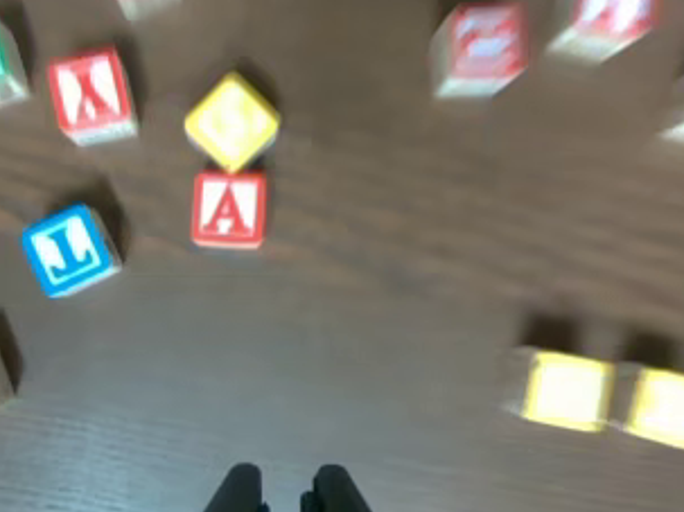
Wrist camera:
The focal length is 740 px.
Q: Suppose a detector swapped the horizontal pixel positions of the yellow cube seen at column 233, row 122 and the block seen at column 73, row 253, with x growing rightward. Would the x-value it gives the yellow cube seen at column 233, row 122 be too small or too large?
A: too small
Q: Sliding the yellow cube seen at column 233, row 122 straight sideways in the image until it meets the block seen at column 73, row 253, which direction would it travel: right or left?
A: left
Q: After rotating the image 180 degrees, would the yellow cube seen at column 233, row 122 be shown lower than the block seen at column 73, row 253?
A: yes
